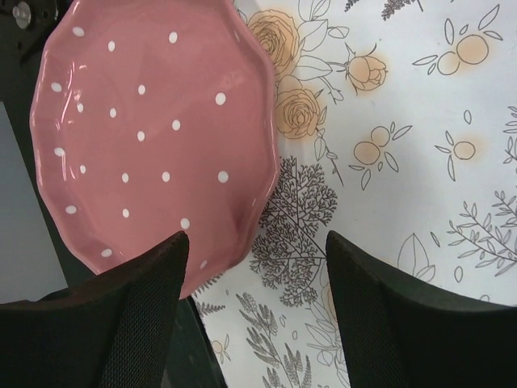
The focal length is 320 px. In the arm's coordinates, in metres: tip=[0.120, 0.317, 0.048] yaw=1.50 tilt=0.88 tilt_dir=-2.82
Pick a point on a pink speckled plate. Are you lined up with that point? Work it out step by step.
Pink speckled plate: pixel (153, 131)
Spot straight below the gripper: (283, 226)
Gap right in the picture ≈ -0.082 m
Gap up in the picture ≈ 0.057 m
Picture right, in the arm's axes = (cos(yaw), sin(yaw)) = (cos(1.50), sin(1.50)) = (0.071, 0.997)
Picture up, in the arm's axes = (-sin(yaw), cos(yaw)) = (-0.997, 0.071)
Move = gap right × picture right + gap up × picture up = -0.082 × (0.071, 0.997) + 0.057 × (-0.997, 0.071) = (-0.063, -0.078) m
New position = tip + move = (0.120, 0.317) + (-0.063, -0.078) = (0.057, 0.239) m
Distance to move = √((-0.063)² + (-0.078)²) = 0.100 m
Lined up (within 0.02 m)? 0.100 ≥ 0.02, so no
